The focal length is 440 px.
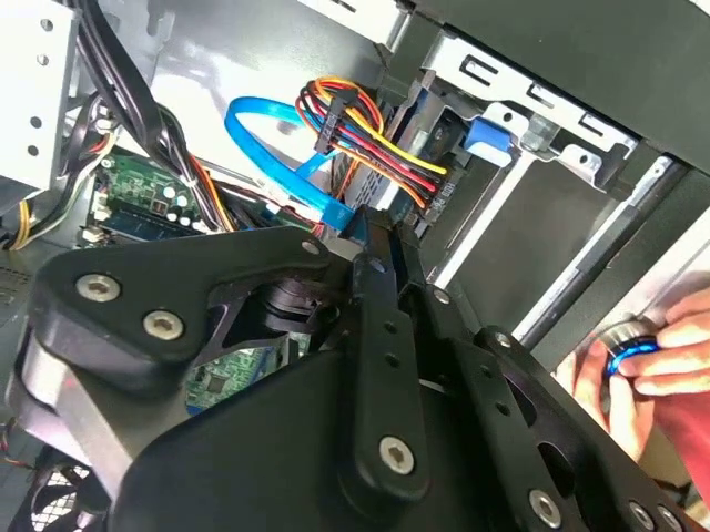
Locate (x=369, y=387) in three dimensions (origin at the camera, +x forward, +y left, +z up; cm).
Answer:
(7.2, -0.3, -2.0)

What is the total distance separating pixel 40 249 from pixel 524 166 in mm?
336

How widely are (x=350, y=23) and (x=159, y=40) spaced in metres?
0.142

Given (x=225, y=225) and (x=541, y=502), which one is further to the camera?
(x=225, y=225)

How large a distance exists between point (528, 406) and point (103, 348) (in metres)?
0.089

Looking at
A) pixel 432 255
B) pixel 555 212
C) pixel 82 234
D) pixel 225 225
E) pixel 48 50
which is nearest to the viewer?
pixel 48 50

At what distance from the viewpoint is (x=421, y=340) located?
0.373 feet

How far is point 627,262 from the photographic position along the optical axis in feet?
0.562

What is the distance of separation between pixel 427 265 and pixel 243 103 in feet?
0.336

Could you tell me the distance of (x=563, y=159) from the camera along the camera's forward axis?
16.4 cm

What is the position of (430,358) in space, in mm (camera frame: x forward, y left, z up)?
(107, -19, -23)

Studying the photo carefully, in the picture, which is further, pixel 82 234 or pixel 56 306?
pixel 82 234

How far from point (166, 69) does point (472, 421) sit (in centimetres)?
29.1

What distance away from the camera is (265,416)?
0.067 m

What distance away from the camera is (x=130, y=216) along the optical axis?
30.4 cm

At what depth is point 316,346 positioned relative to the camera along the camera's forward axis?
0.372 feet

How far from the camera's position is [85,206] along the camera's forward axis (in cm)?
31.7

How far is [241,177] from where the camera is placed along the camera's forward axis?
1.050ft

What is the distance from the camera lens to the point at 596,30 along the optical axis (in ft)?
0.418

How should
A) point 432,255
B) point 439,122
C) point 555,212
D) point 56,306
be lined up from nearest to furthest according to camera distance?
point 56,306, point 439,122, point 432,255, point 555,212

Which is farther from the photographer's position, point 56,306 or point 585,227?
point 585,227

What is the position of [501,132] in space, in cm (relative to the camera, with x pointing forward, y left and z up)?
(16.1, -5.5, 4.8)

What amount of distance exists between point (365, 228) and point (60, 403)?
9.5cm
